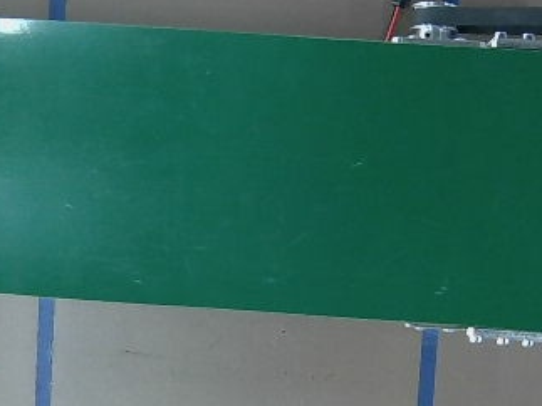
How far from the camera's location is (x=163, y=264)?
1.385 feet

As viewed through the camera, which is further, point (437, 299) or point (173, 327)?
point (173, 327)

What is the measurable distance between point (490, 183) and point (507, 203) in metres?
0.014

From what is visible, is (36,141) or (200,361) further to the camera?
(200,361)

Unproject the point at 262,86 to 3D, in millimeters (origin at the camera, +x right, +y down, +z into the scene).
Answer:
(-4, -62, 417)

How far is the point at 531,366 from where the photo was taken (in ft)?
1.570

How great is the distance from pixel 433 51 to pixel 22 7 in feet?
0.842

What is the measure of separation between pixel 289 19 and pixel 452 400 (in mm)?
259

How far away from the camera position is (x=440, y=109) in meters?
0.410

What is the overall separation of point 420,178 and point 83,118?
0.184 m

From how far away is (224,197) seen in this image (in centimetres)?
42.0

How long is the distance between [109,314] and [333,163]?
18.3 centimetres

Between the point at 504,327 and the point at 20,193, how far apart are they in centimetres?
27.0

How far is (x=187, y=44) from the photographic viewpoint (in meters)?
0.419

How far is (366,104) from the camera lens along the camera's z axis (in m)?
0.412

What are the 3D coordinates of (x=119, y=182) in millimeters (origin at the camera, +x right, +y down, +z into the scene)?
(-81, -11, 424)

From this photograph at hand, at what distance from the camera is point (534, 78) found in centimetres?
40.5

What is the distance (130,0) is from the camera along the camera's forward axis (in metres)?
0.487

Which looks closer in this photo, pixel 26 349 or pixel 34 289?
pixel 34 289

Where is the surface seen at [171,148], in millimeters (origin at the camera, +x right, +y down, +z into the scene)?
(-53, -29, 422)

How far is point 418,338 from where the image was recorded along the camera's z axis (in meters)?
0.483
